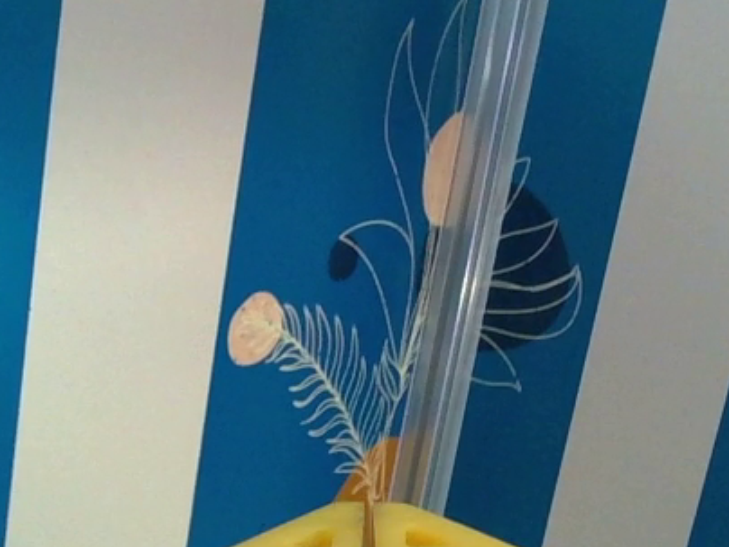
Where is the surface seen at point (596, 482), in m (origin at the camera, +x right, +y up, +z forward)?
(0.196, -0.176, 0.596)

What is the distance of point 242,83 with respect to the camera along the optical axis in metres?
0.411

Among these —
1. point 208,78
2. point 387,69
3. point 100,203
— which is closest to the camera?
point 100,203

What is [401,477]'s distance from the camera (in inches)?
26.42

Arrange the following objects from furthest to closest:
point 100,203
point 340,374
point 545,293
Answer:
1. point 545,293
2. point 340,374
3. point 100,203

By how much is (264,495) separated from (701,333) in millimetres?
354

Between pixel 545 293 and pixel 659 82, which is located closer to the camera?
pixel 659 82

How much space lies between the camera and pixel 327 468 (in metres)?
0.571

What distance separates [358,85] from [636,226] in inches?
10.01

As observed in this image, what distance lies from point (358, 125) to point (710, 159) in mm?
272

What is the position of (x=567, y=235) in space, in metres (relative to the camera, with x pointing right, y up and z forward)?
(0.173, 0.032, 0.606)

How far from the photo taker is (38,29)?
1.015ft

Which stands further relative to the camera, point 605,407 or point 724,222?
point 605,407

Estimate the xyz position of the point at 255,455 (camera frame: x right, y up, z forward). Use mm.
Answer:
(-76, -127, 493)

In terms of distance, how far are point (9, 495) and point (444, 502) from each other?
0.431 meters

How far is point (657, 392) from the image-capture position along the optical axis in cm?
56.7

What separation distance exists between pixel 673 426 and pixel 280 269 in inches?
13.27

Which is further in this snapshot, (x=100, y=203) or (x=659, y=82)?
(x=659, y=82)

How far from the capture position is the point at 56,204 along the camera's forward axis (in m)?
0.334

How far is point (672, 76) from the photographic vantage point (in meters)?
0.556

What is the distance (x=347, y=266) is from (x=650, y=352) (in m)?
0.255

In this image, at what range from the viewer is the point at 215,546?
0.480 metres

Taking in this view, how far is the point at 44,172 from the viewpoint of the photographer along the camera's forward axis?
325 mm
